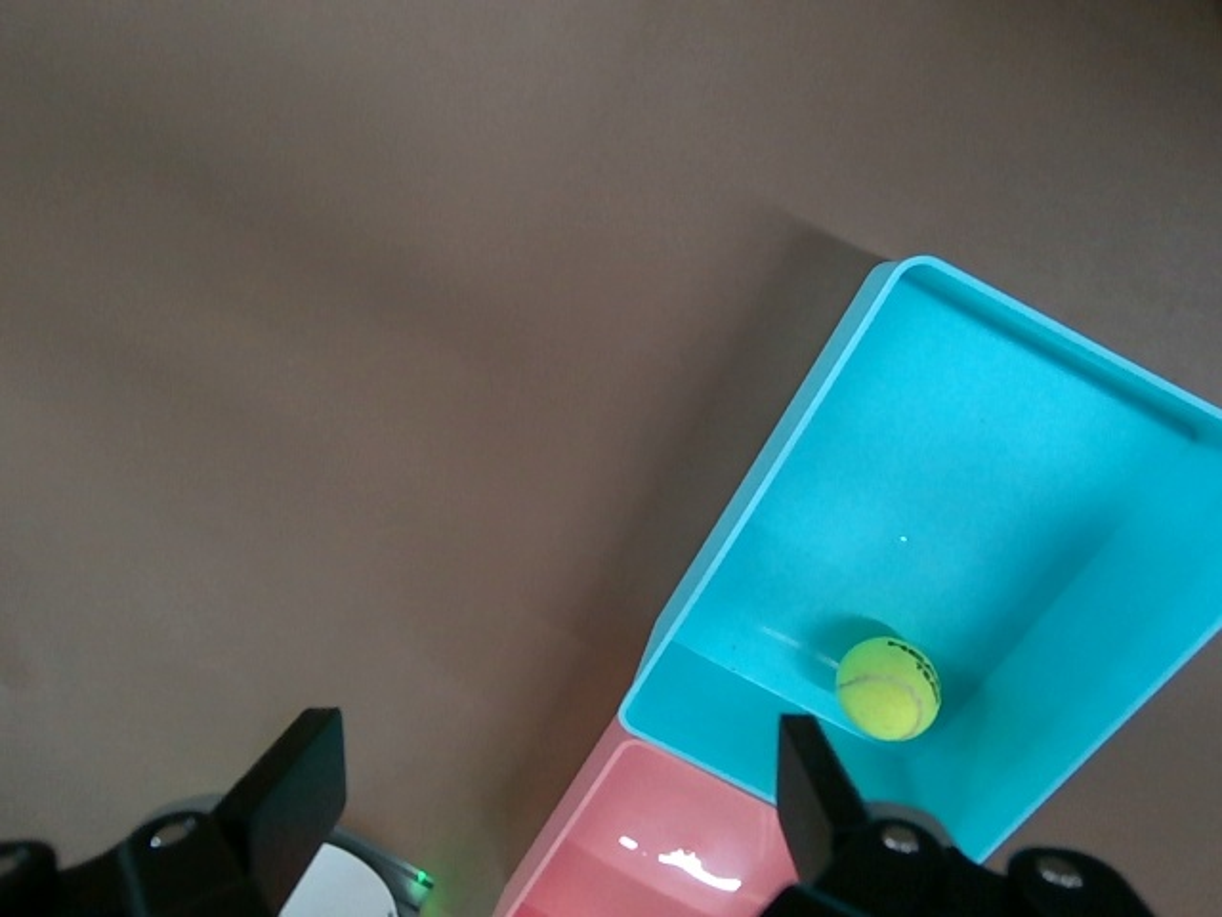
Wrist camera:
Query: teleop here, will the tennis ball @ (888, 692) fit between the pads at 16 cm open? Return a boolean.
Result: True
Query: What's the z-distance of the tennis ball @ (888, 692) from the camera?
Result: Around 46.4 cm.
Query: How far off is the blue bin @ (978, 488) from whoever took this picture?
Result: 46.3 cm.
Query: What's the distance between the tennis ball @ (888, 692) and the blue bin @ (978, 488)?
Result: Estimated: 14.1 cm.
